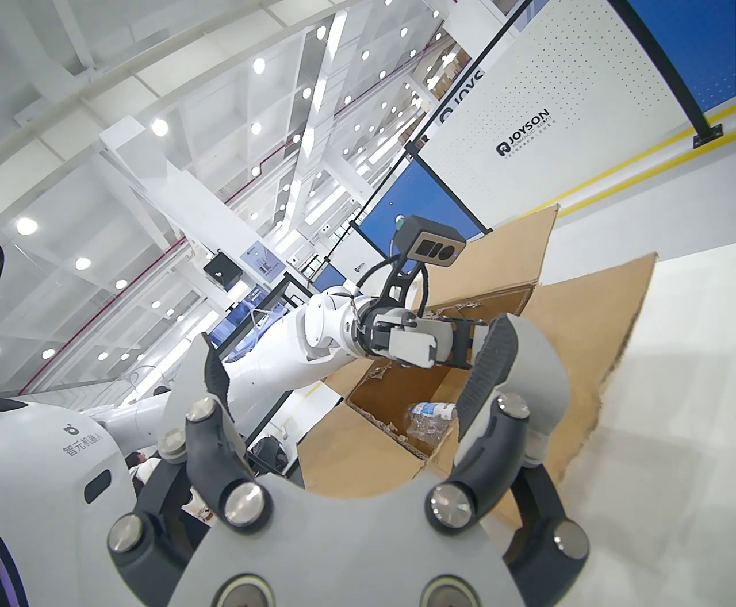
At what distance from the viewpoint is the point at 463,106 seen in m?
1.857

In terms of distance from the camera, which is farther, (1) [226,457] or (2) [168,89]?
(2) [168,89]

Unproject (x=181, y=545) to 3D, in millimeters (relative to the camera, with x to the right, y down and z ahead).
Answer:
(-43, 58, 64)

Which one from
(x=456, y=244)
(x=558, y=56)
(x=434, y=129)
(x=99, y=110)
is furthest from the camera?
(x=99, y=110)

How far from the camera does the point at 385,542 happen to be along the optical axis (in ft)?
0.180

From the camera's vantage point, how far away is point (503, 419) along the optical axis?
7.3 centimetres

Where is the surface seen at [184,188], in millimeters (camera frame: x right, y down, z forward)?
(-2587, -1641, 4030)

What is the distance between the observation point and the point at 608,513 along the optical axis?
0.250 m

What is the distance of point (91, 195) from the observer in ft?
12.519

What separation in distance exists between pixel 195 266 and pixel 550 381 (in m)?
6.416

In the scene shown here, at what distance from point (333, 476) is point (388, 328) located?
212 mm

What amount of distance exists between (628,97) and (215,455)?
87.44 inches

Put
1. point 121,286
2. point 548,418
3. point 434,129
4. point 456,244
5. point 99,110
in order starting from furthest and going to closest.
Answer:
point 121,286 > point 99,110 > point 434,129 > point 456,244 > point 548,418

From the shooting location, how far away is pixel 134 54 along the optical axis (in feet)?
11.056

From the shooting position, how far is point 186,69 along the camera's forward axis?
3.629 meters

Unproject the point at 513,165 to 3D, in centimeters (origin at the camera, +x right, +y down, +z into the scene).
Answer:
(111.0, -98.9, 200.4)

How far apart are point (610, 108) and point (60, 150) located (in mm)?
5405

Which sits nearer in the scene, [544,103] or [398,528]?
[398,528]

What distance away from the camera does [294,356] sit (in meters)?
0.401

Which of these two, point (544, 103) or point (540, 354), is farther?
point (544, 103)

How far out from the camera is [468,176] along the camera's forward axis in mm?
2269

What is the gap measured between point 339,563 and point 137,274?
6.608m

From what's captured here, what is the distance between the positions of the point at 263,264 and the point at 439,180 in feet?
9.057
